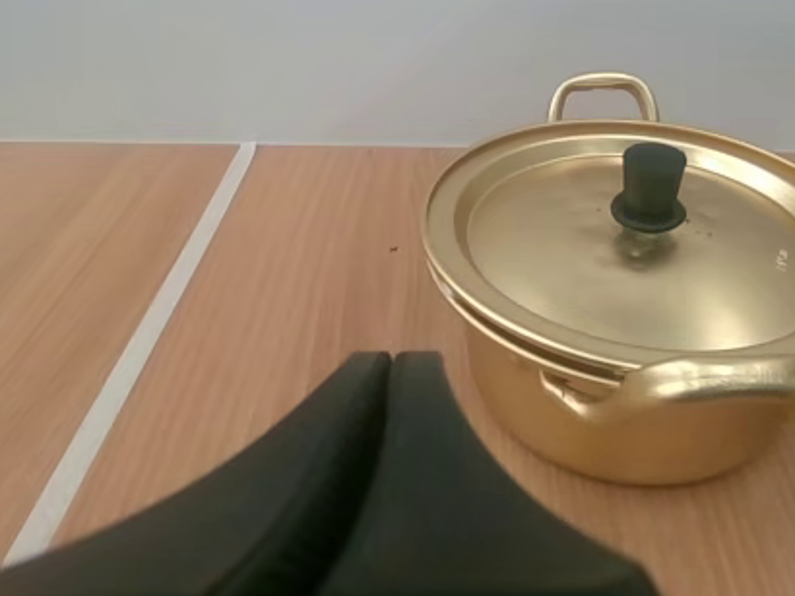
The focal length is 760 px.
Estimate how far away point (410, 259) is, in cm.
39.4
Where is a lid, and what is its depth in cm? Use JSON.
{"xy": [687, 245], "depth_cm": 27.2}
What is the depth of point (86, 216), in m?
0.424
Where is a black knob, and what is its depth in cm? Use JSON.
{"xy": [648, 206], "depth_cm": 27.9}
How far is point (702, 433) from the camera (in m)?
0.239
